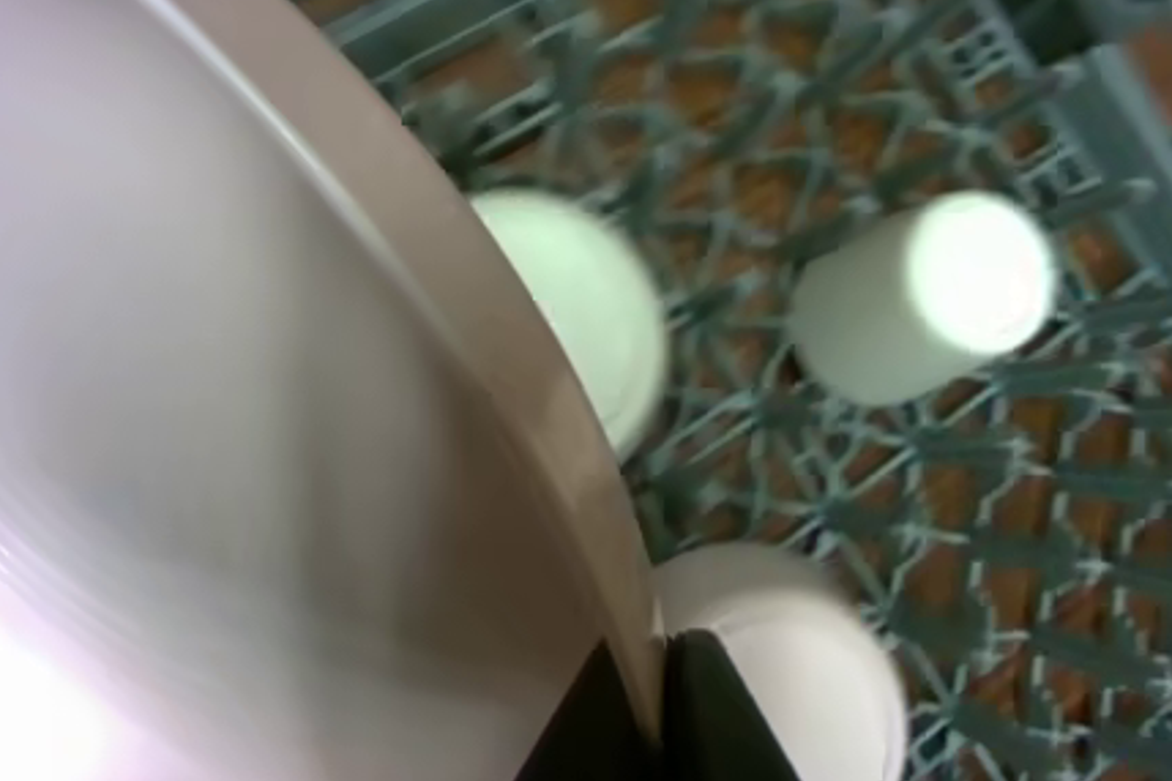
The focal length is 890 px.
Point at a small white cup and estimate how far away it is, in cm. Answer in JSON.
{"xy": [919, 288], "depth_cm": 29.4}
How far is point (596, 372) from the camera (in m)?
0.29
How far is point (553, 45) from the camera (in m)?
0.38
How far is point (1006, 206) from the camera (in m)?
0.30
